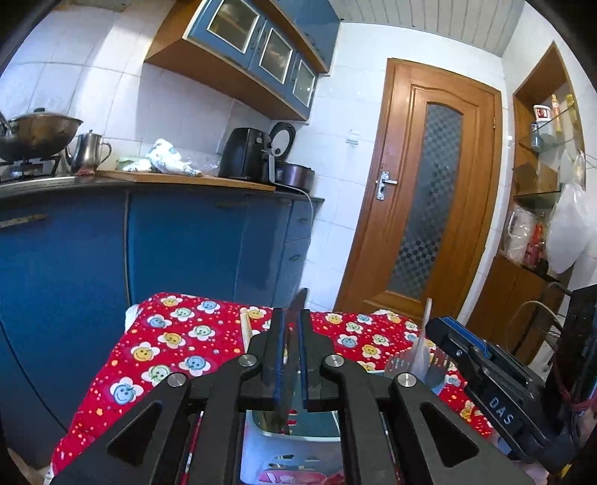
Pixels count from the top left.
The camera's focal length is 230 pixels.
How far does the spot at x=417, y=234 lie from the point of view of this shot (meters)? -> 1.268 m.
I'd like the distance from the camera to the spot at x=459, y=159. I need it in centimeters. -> 105.9 cm.
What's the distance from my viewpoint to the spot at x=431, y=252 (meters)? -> 1.255 m.
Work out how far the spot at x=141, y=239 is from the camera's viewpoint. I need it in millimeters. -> 476 mm.
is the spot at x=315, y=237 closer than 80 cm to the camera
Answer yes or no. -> No.
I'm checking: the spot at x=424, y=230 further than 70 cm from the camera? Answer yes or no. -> Yes.
